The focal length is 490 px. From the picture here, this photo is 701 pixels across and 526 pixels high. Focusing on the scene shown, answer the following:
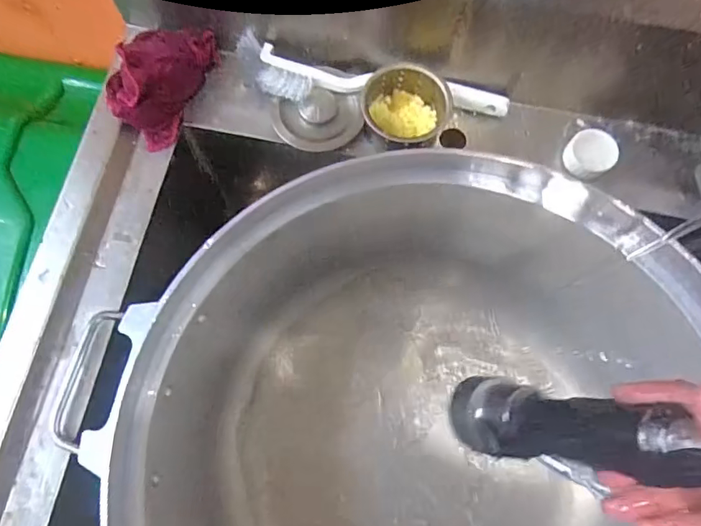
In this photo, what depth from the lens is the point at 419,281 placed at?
0.59 meters

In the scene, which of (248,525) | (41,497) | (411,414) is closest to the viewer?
(41,497)

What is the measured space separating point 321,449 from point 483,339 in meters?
0.23

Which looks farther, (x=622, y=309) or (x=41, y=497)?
(x=622, y=309)

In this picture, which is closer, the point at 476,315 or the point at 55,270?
the point at 55,270

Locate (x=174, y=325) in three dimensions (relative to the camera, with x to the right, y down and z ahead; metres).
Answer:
(-0.139, 0.049, 0.380)

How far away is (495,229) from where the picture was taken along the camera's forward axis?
1.855 feet

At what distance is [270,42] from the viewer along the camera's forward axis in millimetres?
454

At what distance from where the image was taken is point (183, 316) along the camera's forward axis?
0.39 meters

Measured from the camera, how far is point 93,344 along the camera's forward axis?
1.272 feet

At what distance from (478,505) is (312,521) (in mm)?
177

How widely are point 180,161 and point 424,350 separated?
338 mm

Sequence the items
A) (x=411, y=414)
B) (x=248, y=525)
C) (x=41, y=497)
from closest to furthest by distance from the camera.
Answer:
(x=41, y=497)
(x=248, y=525)
(x=411, y=414)

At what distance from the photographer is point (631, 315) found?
50.9cm

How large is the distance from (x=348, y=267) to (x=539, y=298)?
0.714ft

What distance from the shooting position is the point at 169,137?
44.7 centimetres

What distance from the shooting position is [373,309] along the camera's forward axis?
59.3 centimetres

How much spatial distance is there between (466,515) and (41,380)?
43.3 cm

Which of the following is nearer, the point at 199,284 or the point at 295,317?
the point at 199,284

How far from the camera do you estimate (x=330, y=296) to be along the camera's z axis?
1.920 feet

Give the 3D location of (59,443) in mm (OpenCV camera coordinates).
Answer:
(-223, 138, 363)

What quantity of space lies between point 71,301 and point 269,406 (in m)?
0.24

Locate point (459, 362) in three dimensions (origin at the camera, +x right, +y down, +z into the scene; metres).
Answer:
(0.125, 0.114, 0.573)
